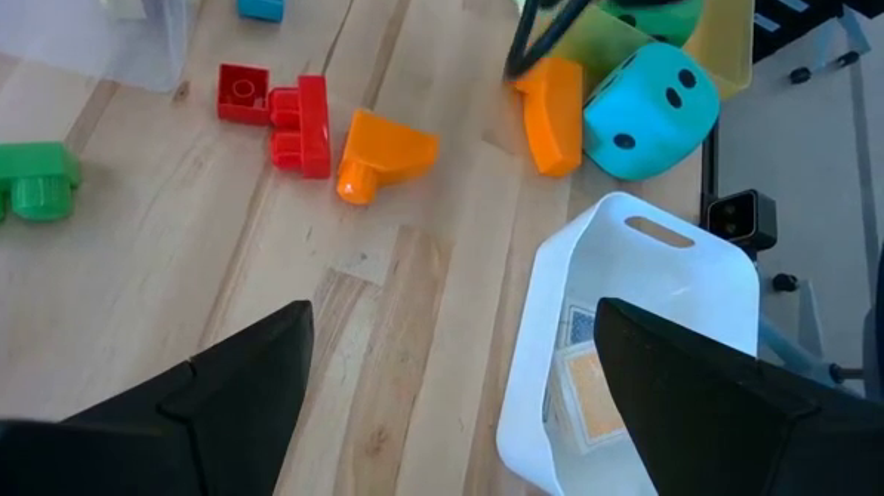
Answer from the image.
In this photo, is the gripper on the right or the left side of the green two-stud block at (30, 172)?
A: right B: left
A: right
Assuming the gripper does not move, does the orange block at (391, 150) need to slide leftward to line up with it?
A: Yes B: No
B: No
